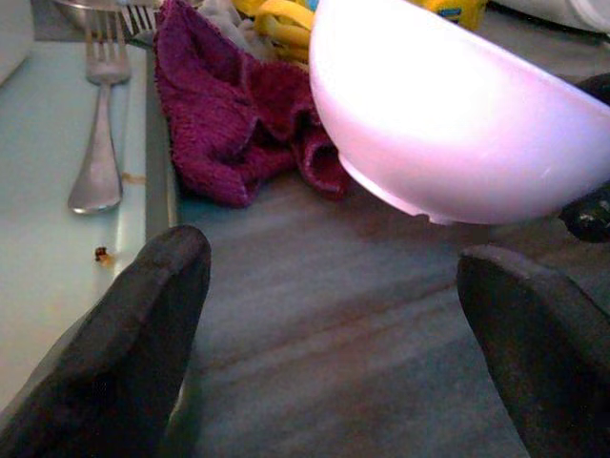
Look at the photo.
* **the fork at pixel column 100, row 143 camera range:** 0.164 m
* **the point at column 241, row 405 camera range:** 0.114 m
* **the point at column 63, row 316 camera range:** 0.106 m
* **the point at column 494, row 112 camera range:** 0.108 m
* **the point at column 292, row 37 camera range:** 0.247 m
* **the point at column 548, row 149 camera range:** 0.111 m
